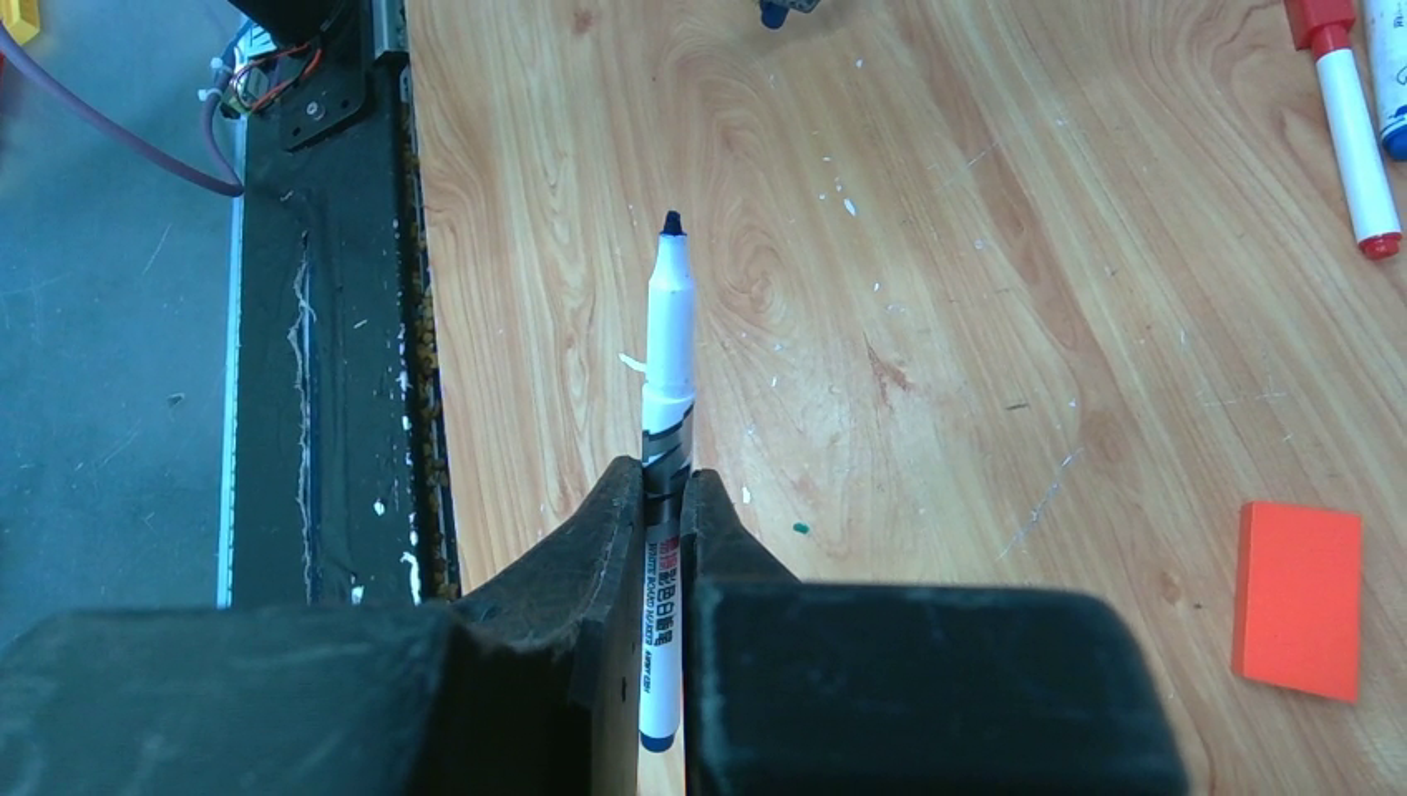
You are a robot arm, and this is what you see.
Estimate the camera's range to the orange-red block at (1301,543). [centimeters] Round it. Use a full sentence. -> Measured from the camera, the orange-red block at (1301,543) is 20 centimetres away.
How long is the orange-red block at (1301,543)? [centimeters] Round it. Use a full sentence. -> Based on the photo, the length of the orange-red block at (1301,543) is estimated at 5 centimetres.
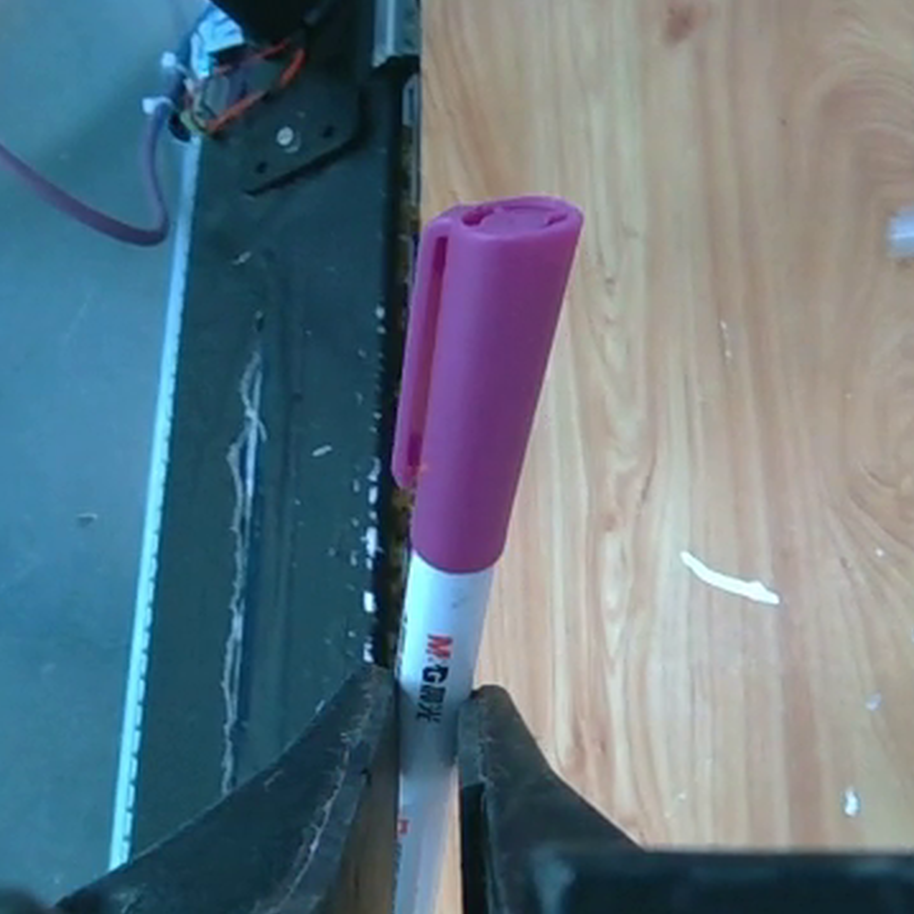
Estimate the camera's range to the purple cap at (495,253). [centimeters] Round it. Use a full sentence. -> Measured from the camera, the purple cap at (495,253) is 10 centimetres away.
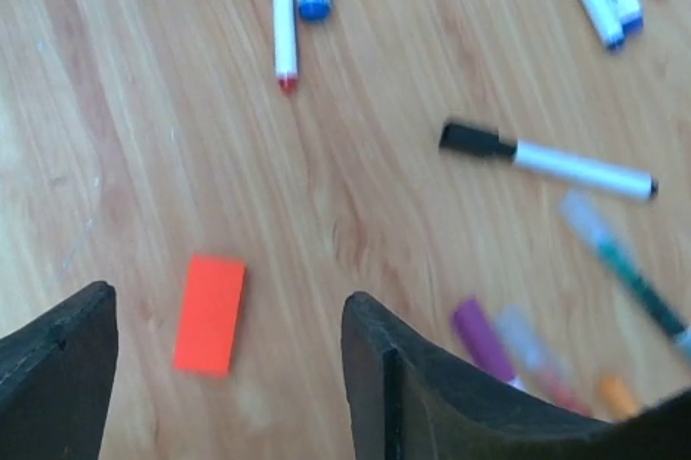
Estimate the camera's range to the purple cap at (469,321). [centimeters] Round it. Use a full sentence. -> Measured from the camera, the purple cap at (469,321) is 29 centimetres away.
